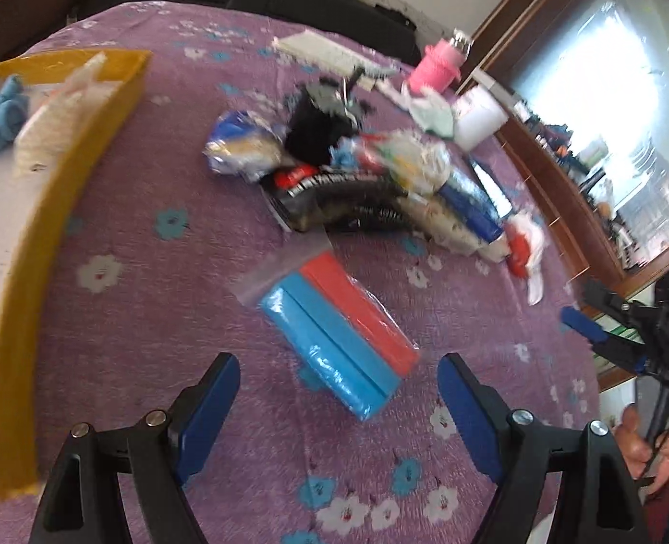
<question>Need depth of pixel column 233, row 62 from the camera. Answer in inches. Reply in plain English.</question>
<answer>The image puts pixel column 233, row 62 at a depth of 11.3 inches.</answer>
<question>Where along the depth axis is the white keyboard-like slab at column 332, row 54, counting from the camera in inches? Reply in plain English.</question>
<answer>The white keyboard-like slab at column 332, row 54 is at a depth of 17.5 inches.</answer>
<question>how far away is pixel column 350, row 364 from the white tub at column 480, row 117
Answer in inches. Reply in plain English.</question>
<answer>The segment joining the white tub at column 480, row 117 and pixel column 350, row 364 has a length of 18.2 inches.</answer>
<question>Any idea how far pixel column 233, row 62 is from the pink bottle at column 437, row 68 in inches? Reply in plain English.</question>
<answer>The real-world distance between pixel column 233, row 62 and the pink bottle at column 437, row 68 is approximately 16.4 inches.</answer>
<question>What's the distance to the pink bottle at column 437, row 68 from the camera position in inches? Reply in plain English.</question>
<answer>The scene depth at the pink bottle at column 437, row 68 is 18.7 inches.</answer>
